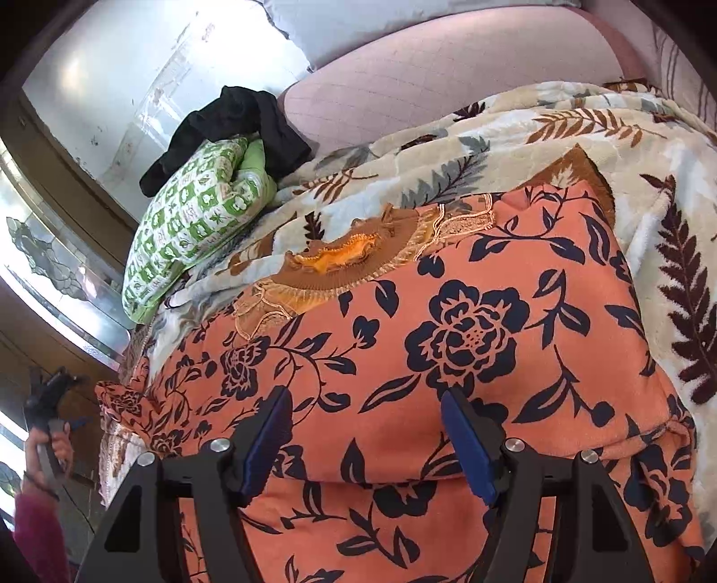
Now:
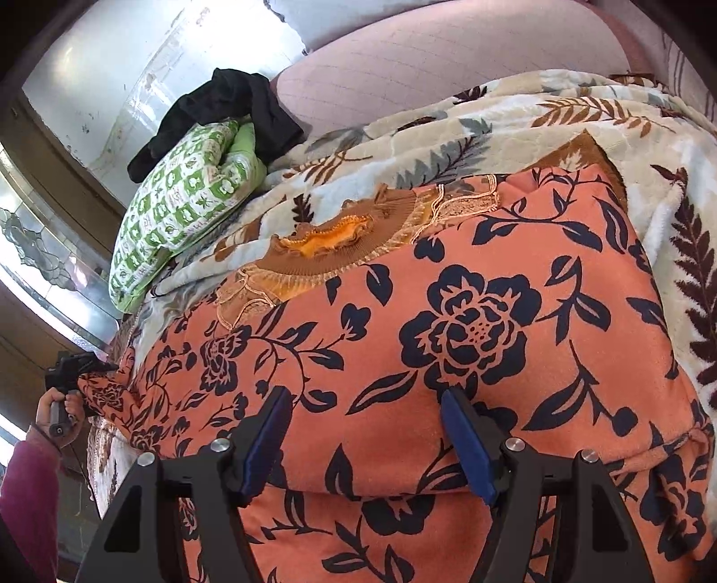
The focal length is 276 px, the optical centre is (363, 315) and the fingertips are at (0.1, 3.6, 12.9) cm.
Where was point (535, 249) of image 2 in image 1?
[524, 264]
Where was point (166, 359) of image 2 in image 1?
[185, 368]
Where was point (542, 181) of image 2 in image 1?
[533, 199]
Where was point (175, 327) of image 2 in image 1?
[193, 337]
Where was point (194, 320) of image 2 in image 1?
[212, 331]
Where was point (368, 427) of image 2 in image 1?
[378, 423]
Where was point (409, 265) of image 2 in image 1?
[413, 281]
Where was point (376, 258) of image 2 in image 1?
[384, 275]
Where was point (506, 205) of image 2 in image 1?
[500, 223]
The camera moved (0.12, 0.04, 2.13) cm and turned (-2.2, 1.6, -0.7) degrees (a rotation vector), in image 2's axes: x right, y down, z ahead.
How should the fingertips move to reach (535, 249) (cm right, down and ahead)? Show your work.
Match in image 1: (524, 264)
Lens distortion: too large to triangulate
Estimated depth: about 12.7 cm
Right of the camera: about 9.4 cm
Down from the camera: about -3.6 cm
Offset = (right, down, depth) - fingertips = (9.4, -3.6, 12.7) - (0.1, 3.6, 12.9) = (9.3, -7.2, -0.2) cm
Is that point where the fingertips would close? no
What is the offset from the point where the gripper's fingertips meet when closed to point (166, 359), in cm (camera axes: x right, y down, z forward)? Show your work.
Match in image 1: (185, 368)
Lens distortion: too large to triangulate
Estimated depth: about 24.8 cm
Right of the camera: about -22.1 cm
Down from the camera: about 5.0 cm
Offset = (right, down, depth) - fingertips = (-22.1, 5.0, 24.8) - (0.1, 3.6, 12.9) = (-22.2, 1.4, 11.9) cm
Is that point where the fingertips would close? no
